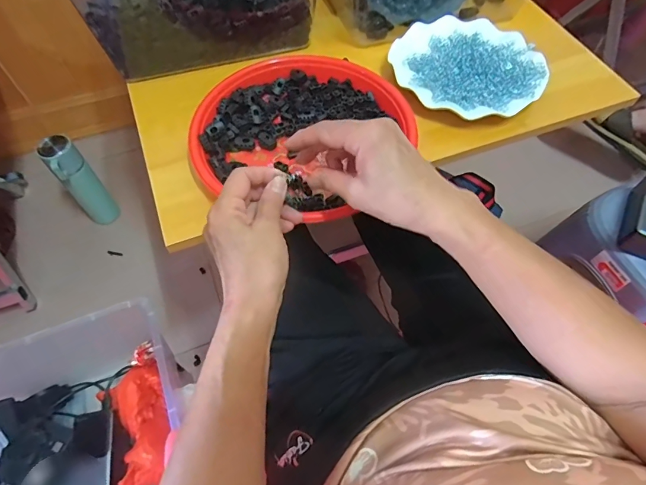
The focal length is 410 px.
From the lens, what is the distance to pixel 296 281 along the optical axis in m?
0.448

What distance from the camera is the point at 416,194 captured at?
1.005 feet

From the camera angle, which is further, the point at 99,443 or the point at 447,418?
the point at 99,443

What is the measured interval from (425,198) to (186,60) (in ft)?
1.264

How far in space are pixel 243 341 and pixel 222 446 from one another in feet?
0.215

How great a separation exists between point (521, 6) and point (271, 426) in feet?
2.178

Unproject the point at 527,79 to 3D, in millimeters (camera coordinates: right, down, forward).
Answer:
(244, -195, 493)

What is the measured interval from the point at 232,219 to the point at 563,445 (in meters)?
0.284

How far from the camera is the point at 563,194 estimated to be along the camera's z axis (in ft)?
3.920

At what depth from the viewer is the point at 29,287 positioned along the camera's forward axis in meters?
0.950

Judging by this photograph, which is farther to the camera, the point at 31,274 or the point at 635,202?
the point at 31,274

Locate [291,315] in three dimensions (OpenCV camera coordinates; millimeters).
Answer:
(-34, 78, 442)

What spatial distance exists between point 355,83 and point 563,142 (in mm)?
901

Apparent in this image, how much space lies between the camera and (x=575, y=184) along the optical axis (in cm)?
116.8

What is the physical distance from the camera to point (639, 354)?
11.42 inches

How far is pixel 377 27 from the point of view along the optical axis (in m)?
0.571

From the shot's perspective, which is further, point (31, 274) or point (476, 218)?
point (31, 274)

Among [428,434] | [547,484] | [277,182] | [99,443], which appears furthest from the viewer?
[99,443]

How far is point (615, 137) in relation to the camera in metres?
1.019

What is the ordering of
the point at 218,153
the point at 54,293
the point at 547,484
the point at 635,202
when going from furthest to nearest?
the point at 54,293, the point at 635,202, the point at 218,153, the point at 547,484

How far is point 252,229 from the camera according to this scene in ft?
1.035

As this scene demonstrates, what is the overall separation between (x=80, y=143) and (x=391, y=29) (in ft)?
2.647

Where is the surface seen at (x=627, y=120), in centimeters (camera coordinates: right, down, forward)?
(73.7, -29.6, 99.7)
